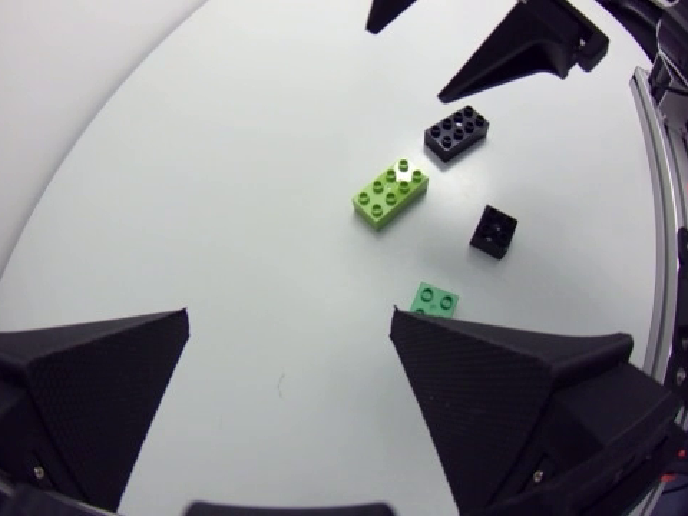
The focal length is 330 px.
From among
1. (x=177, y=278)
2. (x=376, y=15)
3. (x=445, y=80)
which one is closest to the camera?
(x=376, y=15)

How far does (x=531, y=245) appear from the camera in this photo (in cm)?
25.1

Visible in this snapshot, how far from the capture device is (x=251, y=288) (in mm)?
275

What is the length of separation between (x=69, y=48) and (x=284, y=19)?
1.296ft

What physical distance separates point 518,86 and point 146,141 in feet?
1.62

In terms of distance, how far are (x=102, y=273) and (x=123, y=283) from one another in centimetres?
4.5

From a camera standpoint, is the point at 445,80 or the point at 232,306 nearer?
the point at 232,306

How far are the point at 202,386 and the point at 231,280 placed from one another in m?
0.10

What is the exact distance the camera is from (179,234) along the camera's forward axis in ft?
1.01

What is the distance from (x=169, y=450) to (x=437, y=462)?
0.23 meters

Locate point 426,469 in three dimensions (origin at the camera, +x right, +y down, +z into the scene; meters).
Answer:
(0.069, 0.160, 0.205)

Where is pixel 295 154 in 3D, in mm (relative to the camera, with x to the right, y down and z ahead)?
(-47, -106, 318)

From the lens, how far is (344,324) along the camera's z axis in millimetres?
254

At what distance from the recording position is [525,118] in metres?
0.30

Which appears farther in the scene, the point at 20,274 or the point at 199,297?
the point at 20,274

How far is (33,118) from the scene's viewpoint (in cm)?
32.1

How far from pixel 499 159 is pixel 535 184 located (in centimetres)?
4.3

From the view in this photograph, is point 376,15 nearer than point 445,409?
No

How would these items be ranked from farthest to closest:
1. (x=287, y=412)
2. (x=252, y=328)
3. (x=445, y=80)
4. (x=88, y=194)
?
(x=88, y=194)
(x=445, y=80)
(x=252, y=328)
(x=287, y=412)

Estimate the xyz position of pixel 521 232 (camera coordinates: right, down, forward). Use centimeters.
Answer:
(15.8, -1.9, 25.7)

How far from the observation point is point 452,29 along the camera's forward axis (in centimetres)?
36.3

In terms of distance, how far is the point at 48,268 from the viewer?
0.33m

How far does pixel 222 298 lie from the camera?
0.28m
